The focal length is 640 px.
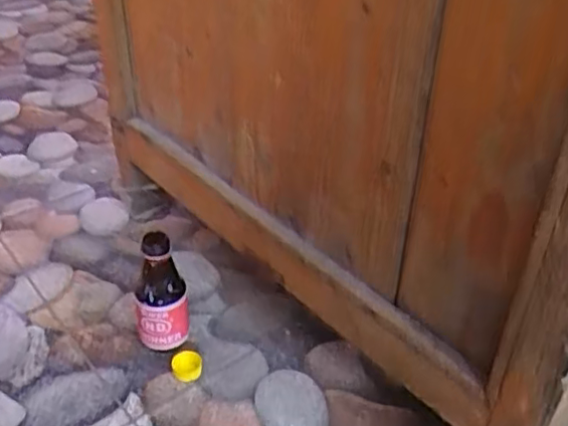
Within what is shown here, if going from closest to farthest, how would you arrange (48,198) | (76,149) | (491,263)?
(491,263), (48,198), (76,149)

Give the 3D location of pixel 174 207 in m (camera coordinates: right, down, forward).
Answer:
(-0.162, -0.008, 0.945)

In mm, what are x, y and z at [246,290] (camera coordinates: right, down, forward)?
(-47, 98, 809)

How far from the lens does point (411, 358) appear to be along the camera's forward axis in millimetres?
510

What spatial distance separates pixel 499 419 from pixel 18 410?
1.479ft

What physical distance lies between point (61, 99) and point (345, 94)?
866mm

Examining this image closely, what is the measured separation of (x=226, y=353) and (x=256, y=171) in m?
0.203

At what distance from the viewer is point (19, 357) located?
27.33 inches

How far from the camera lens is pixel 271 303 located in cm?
77.0

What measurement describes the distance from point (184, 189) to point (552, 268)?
0.470m

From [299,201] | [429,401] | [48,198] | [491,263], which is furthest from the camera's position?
[48,198]

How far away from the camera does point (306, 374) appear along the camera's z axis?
666 millimetres

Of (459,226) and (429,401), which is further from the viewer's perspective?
(429,401)

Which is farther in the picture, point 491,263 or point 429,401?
point 429,401

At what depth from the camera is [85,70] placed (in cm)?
140.8

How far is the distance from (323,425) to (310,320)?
0.128 metres

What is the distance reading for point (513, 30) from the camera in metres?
0.388

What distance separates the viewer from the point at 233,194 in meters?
0.689

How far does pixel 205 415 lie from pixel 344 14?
400 mm

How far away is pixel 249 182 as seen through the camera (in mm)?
692

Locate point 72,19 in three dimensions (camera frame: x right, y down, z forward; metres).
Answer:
(-0.637, -0.584, 1.920)

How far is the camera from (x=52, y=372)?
0.676 metres

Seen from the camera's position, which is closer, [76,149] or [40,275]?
[40,275]
